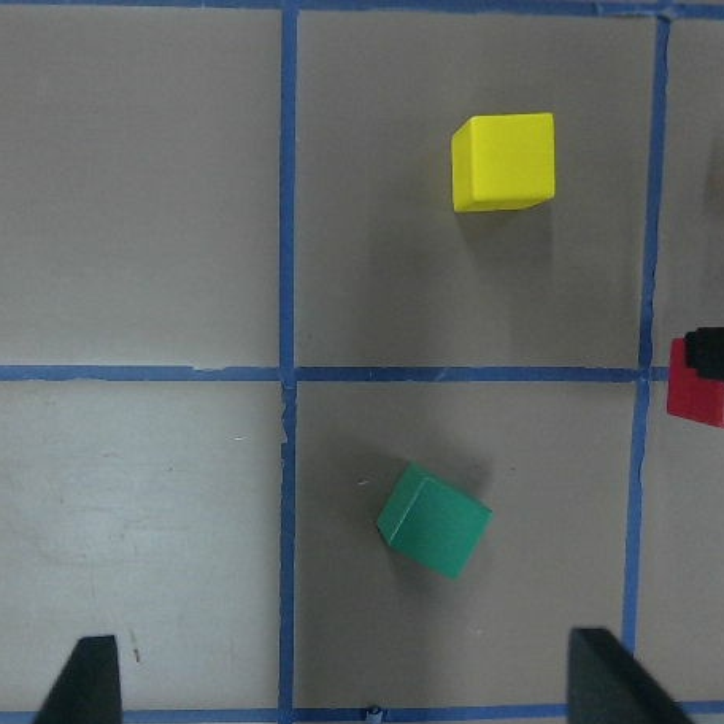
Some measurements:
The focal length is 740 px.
Question: Cutting the print down the middle and keeping only the left piece, would you still have most of the red block located at column 718, row 404?
Answer: No

Question: To drag the green block located at column 429, row 523 away from the red block located at column 718, row 404, should I pull it rightward in the picture?
Answer: No

Question: Suppose you tipped the photo onto its side so its top edge faced right. Which of the green block located at column 429, row 523 or the red block located at column 718, row 404 would sit nearer the right edge?
Answer: The red block

